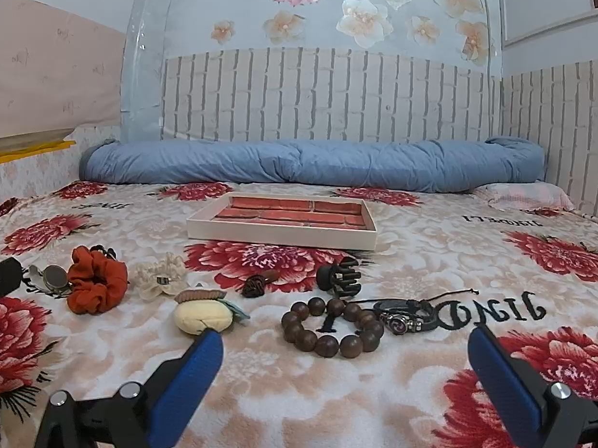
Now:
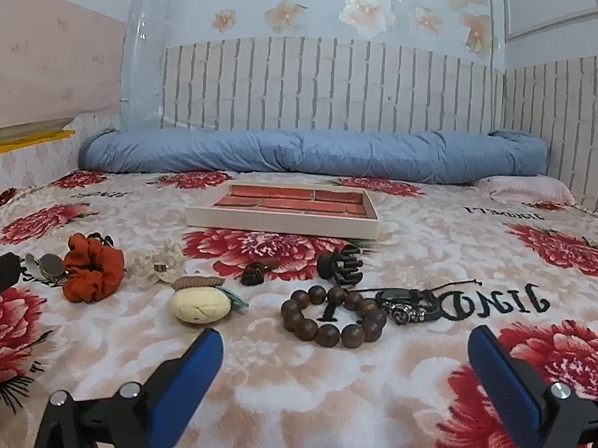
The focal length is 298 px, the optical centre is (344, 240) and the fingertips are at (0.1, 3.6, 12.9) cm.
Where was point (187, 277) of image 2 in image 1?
[190, 290]
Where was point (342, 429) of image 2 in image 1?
[341, 436]
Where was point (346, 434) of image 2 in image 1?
[345, 441]
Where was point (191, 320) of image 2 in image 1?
[194, 332]
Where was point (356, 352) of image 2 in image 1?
[354, 362]
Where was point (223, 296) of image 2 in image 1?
[225, 309]
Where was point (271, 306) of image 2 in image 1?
[272, 318]
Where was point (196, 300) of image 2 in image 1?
[199, 313]
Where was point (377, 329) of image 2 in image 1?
[375, 339]
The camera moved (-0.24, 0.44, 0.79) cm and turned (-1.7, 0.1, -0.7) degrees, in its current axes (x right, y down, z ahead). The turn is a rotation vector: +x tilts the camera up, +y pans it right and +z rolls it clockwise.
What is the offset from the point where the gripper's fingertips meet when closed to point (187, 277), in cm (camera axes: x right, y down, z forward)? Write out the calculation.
Match in image 1: (190, 290)
Lens distortion: too large to triangulate
Depth by eye: about 23.1 cm
Right of the camera: about -13.6 cm
Down from the camera: about 3.2 cm
From the fingertips = (right, down, depth) - fingertips = (-13.6, 3.2, 23.1) - (0.1, 3.6, 12.9) = (-13.7, -0.4, 10.2) cm
Between the fingers? no
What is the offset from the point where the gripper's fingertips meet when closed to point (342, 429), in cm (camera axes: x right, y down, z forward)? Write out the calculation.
Match in image 1: (341, 436)
Lens distortion: too large to triangulate
Depth by eye: about 15.1 cm
Right of the camera: about -0.1 cm
Down from the camera: about 11.3 cm
From the fingertips = (right, down, depth) - fingertips = (-0.1, 11.3, 15.1) - (0.1, 3.6, 12.9) = (-0.2, 7.7, 2.2) cm
Between the fingers? no
